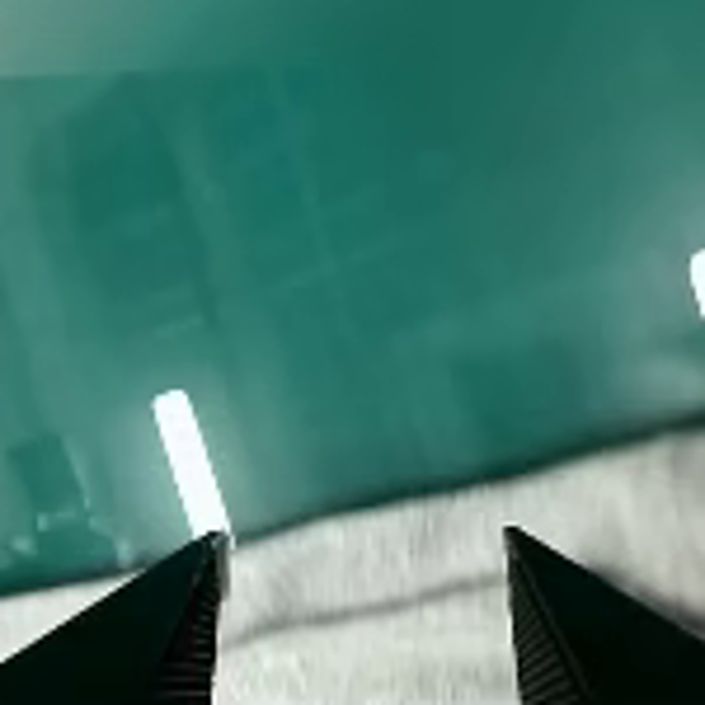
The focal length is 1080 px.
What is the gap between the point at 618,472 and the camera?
23.4cm

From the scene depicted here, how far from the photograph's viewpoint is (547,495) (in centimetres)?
24.6

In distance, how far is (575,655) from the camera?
0.151 metres

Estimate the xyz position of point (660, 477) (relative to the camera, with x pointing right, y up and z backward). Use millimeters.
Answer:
(65, -26, -228)

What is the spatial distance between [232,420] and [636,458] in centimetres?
12.1

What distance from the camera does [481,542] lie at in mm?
260

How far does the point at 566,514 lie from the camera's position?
0.801 feet

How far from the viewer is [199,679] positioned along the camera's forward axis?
178mm

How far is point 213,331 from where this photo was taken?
0.303 m

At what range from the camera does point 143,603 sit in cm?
16.1

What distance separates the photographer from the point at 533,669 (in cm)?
17.7

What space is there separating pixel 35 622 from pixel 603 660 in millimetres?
292

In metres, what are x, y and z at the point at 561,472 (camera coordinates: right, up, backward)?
(0.047, -0.027, -0.243)

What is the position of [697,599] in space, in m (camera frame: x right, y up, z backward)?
(0.073, -0.052, -0.229)

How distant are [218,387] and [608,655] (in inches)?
7.17
